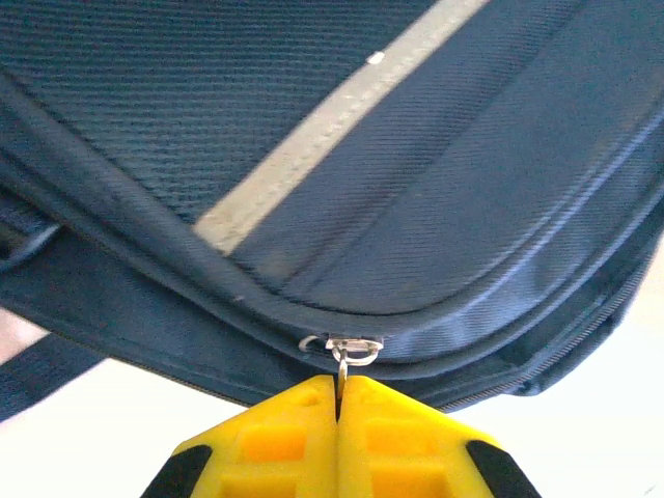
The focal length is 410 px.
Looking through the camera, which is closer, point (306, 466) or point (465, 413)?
point (306, 466)

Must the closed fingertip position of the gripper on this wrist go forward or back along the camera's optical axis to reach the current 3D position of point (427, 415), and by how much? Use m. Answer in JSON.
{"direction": "back", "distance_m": 0.021}

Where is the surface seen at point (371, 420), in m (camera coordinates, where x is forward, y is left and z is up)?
(0.071, -0.007, -0.030)

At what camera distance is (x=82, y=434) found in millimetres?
190

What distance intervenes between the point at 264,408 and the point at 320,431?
0.013 m

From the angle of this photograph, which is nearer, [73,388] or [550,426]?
[73,388]

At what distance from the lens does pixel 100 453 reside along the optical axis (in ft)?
0.627

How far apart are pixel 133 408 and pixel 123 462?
0.026 metres

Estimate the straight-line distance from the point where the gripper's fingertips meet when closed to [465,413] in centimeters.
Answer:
18.2

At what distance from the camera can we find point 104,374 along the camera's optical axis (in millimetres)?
192

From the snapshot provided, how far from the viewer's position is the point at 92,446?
7.50 inches

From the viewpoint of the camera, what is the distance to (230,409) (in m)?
0.207

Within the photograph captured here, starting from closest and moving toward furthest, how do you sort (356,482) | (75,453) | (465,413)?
(356,482) < (75,453) < (465,413)

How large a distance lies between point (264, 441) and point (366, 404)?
0.020 m

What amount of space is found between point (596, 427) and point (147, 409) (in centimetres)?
27.8

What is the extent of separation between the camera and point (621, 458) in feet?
0.902

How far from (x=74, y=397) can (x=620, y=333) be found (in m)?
0.330

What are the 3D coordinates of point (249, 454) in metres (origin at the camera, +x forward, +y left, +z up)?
(0.066, 0.014, -0.034)

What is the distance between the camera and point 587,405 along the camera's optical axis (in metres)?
0.268

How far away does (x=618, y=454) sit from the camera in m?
0.274

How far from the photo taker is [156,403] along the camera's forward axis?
0.198 m

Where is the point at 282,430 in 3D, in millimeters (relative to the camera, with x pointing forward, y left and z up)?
(71, 9, -32)

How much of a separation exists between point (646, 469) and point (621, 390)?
0.059m

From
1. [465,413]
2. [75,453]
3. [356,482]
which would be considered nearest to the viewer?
[356,482]

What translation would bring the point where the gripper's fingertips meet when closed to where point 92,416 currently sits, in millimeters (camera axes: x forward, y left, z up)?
(97, 115, -46)

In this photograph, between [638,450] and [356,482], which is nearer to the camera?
[356,482]

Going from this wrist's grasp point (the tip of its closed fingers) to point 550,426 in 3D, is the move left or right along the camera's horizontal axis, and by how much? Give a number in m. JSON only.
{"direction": "right", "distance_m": 0.138}
